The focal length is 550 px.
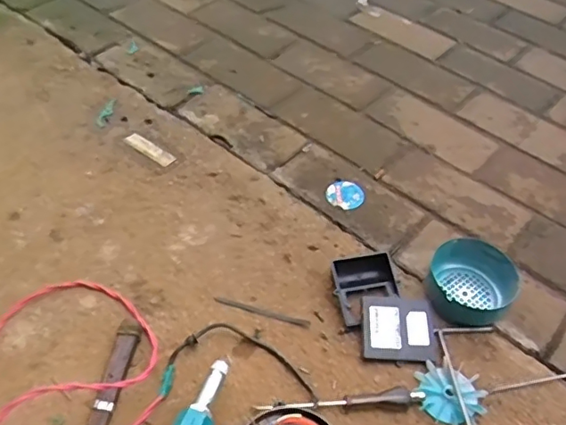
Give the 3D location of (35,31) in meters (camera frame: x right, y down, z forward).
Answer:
(-0.641, -0.467, 1.467)

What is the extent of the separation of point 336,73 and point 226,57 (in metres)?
0.296

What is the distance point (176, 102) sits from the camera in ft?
4.306

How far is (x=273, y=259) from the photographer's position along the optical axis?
100.3 centimetres

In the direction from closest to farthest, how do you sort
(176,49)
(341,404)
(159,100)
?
(341,404), (159,100), (176,49)

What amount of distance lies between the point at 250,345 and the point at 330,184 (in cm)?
40.7

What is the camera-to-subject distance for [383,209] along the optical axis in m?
1.094

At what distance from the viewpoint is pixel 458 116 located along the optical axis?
1.380m

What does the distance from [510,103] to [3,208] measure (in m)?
1.244

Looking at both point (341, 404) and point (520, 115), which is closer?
point (341, 404)

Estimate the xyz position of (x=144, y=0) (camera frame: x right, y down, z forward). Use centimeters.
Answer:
(-40.1, -61.7, 163.4)

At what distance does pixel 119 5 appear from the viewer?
1.616m

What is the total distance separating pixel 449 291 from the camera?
0.987 m

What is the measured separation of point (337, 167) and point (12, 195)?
0.639 meters

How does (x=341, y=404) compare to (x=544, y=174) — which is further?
(x=544, y=174)

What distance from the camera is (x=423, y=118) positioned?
1.347m

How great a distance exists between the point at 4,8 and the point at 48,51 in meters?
0.275

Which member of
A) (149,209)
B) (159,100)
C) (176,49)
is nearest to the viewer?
(149,209)

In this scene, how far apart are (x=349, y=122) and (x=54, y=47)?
76.9cm

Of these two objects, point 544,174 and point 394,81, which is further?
point 394,81

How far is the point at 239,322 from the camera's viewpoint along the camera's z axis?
0.908 metres

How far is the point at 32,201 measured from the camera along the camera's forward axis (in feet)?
3.497

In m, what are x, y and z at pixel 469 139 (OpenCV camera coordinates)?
(0.448, -0.175, 1.311)
